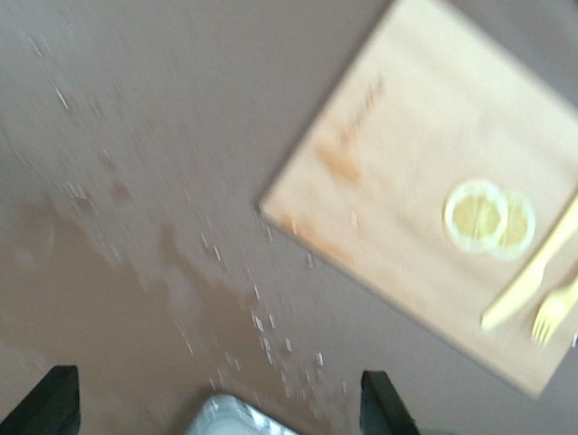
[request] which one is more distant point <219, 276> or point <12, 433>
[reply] point <219, 276>
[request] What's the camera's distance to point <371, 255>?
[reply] around 43.6 cm
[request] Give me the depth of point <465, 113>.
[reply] around 44.6 cm
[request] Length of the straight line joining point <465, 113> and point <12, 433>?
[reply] around 43.0 cm
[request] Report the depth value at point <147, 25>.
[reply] around 38.8 cm
